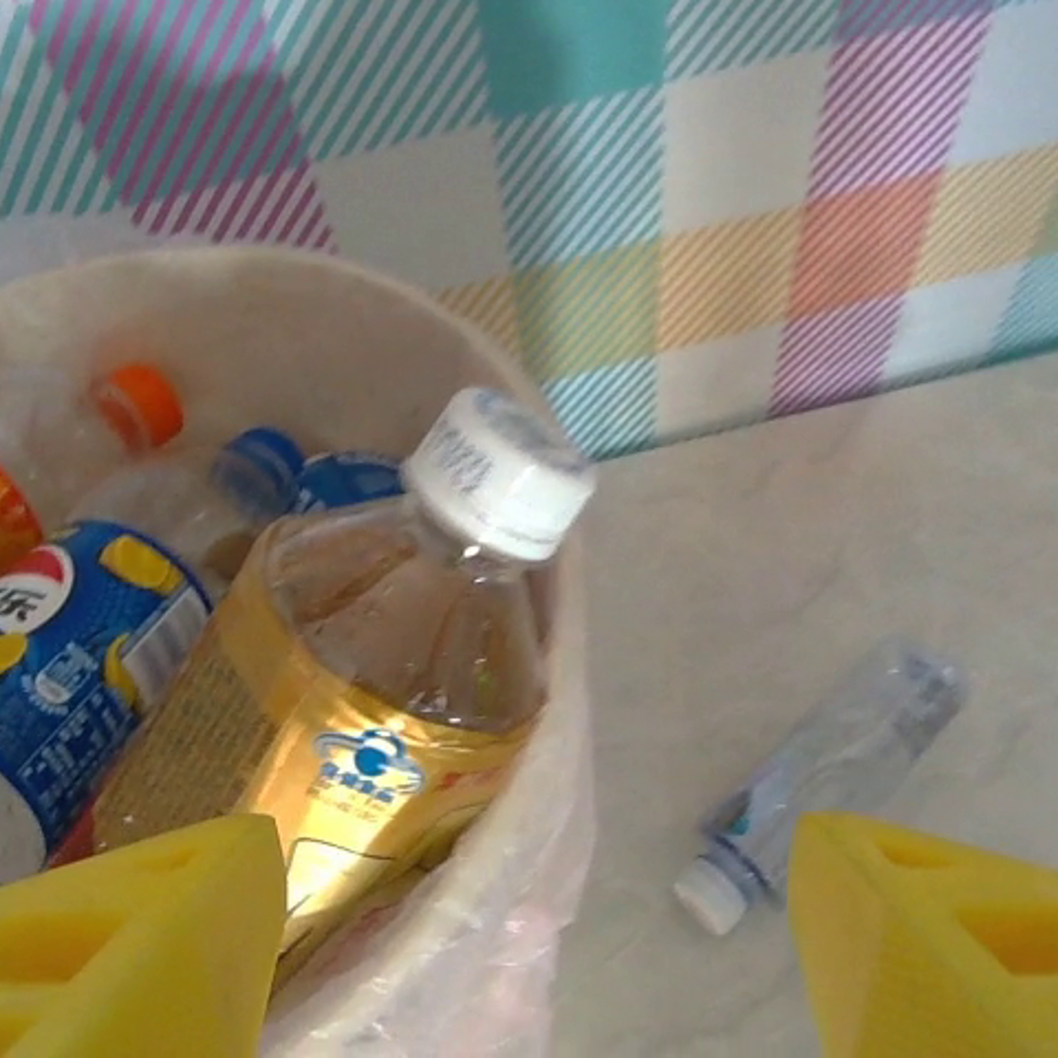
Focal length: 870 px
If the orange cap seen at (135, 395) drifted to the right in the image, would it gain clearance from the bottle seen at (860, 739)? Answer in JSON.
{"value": "no"}
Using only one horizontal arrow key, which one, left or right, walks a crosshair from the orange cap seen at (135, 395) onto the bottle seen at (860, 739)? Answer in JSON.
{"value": "right"}
